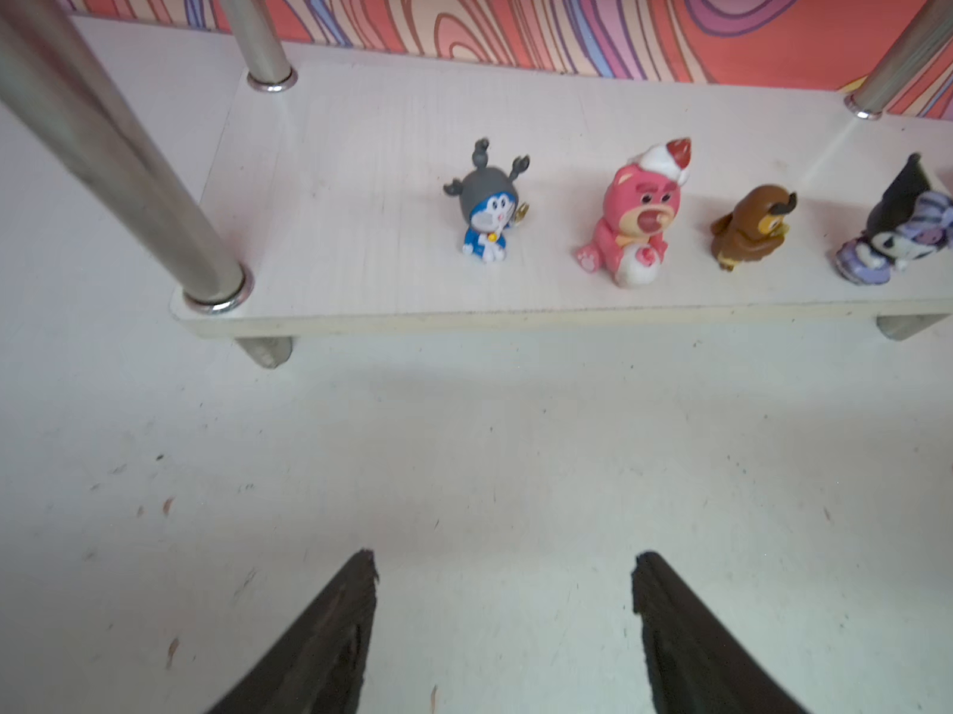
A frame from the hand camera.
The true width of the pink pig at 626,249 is 1.3in.
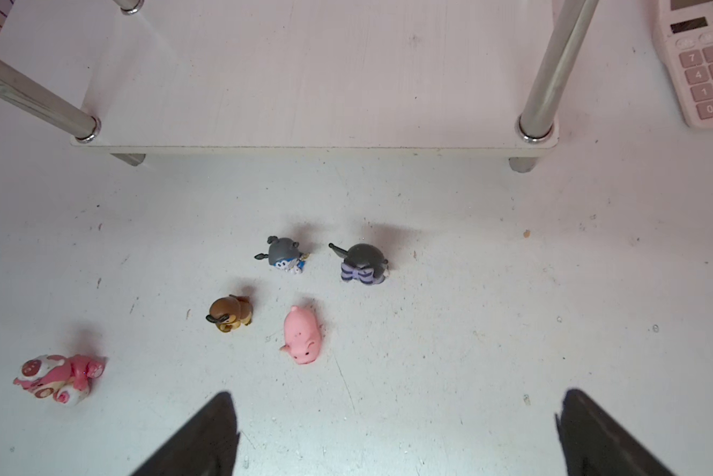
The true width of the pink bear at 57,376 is 1.6in.
